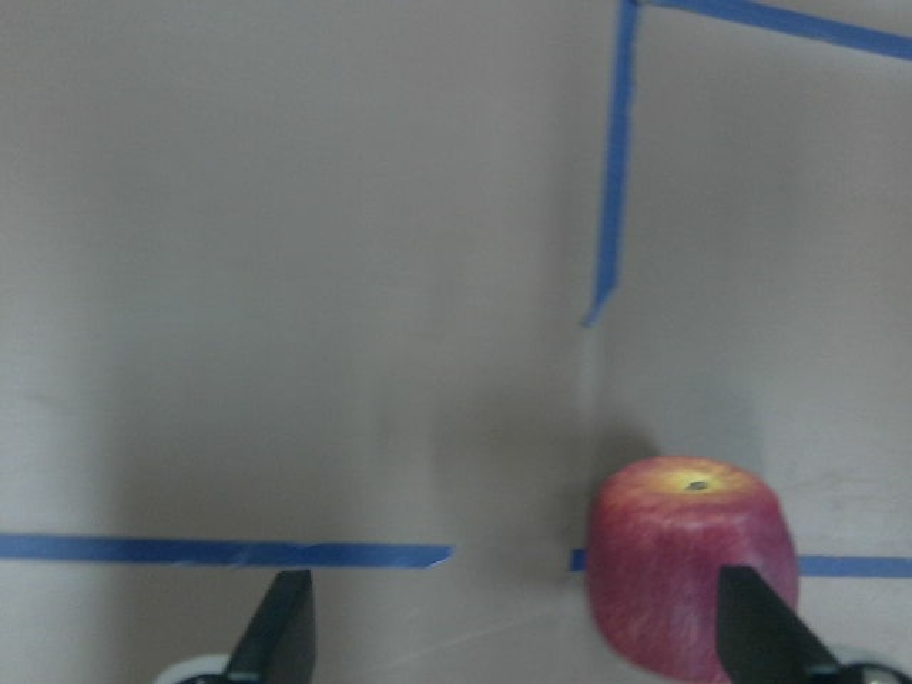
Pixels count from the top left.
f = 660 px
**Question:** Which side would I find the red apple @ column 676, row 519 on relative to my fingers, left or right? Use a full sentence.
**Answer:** Horizontally, the red apple @ column 676, row 519 is offset from the gripper to the right.

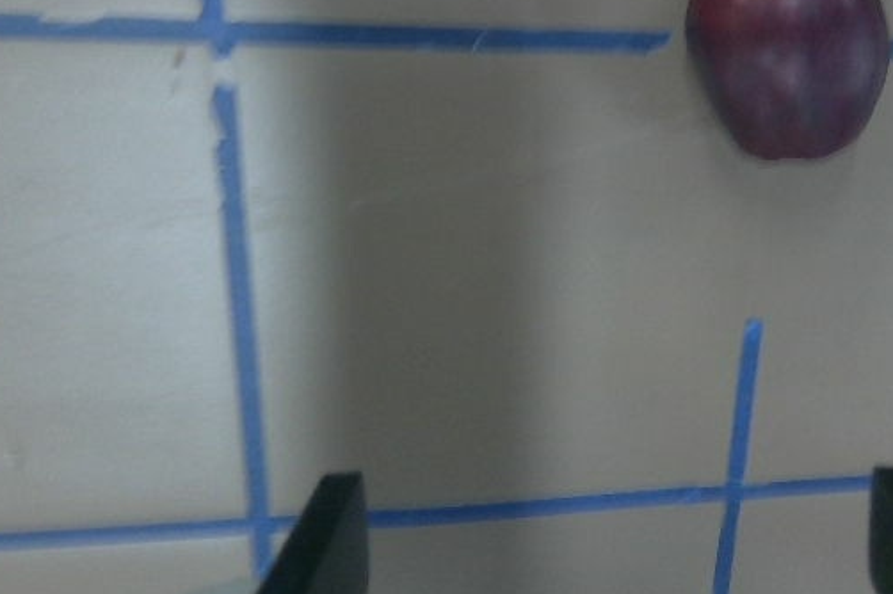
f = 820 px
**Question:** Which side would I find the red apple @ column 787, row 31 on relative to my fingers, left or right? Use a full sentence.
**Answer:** Horizontally, the red apple @ column 787, row 31 is offset from the gripper to the right.

